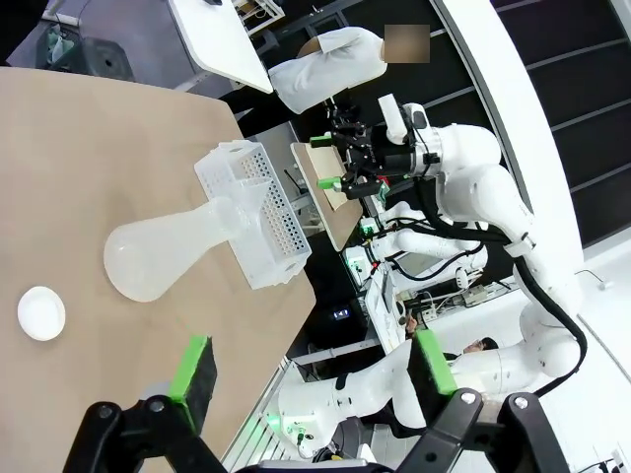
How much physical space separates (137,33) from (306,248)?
244.4 cm

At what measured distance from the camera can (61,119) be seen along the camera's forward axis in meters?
0.37

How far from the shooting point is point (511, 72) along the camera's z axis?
3678 millimetres

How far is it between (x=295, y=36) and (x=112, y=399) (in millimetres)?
5336

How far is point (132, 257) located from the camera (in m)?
0.43

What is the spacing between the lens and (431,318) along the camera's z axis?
14.570ft

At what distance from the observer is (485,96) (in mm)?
3975

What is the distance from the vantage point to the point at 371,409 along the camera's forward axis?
0.76 metres

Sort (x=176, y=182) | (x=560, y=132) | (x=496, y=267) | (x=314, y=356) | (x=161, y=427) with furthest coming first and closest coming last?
1. (x=496, y=267)
2. (x=560, y=132)
3. (x=314, y=356)
4. (x=176, y=182)
5. (x=161, y=427)

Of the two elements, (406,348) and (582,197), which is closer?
(406,348)

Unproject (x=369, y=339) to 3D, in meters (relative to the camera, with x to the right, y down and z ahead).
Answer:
(0.318, 0.564, 2.013)

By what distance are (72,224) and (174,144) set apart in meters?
0.30

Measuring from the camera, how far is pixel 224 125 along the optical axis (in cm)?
82.4

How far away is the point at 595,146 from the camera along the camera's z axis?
358.3 centimetres

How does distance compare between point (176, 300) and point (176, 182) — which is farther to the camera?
point (176, 182)

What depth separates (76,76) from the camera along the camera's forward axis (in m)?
0.41

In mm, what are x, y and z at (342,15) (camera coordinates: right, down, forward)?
(400, -3252, 4372)

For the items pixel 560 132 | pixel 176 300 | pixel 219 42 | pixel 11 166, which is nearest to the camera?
pixel 11 166

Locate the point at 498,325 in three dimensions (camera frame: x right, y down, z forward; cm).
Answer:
(215.7, 97.3, 373.3)

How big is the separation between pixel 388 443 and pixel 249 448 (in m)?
2.47

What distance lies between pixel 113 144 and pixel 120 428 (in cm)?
48.0

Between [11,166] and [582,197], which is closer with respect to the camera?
[11,166]

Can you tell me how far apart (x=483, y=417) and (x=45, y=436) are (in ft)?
1.15
